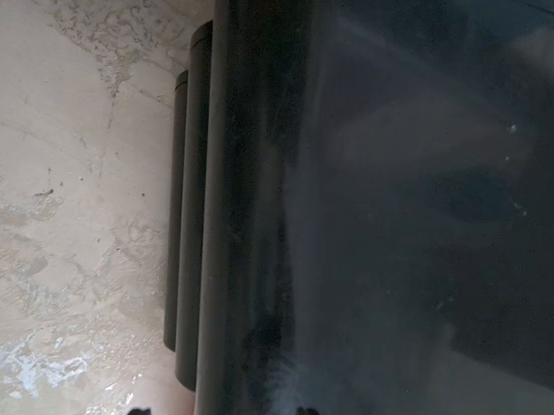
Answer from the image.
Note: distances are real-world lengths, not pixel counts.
Between the spot at pixel (401,357) and the spot at pixel (398,125), how far is it? -> 8.7 centimeters
Need depth of the spot at pixel (401,357) from the camera. -> 13.8 centimeters
What's the depth to the spot at pixel (460,309)? -> 15.3 centimeters
How far does the camera sit from the spot at pixel (398,125)? -> 14.6 centimeters
Give me the depth of the spot at pixel (483,33). -> 16.8 centimeters
nearer the camera? the spot at pixel (59,366) or the spot at pixel (319,319) -> the spot at pixel (319,319)
